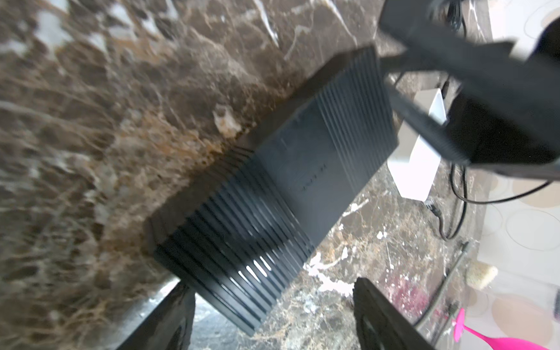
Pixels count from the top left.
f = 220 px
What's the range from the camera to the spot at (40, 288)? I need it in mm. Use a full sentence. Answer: The picture puts the spot at (40, 288) at a depth of 75 millimetres.
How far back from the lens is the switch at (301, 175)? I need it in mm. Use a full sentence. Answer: The switch at (301, 175) is at a depth of 106 millimetres.
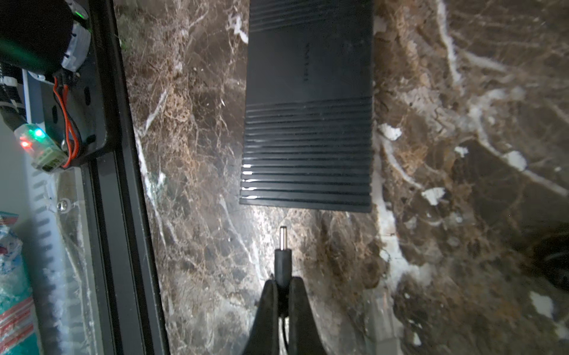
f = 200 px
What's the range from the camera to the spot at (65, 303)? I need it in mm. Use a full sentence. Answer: The picture puts the spot at (65, 303) at a depth of 164 millimetres.
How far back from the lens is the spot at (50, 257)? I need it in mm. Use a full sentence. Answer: The spot at (50, 257) is at a depth of 173 millimetres.
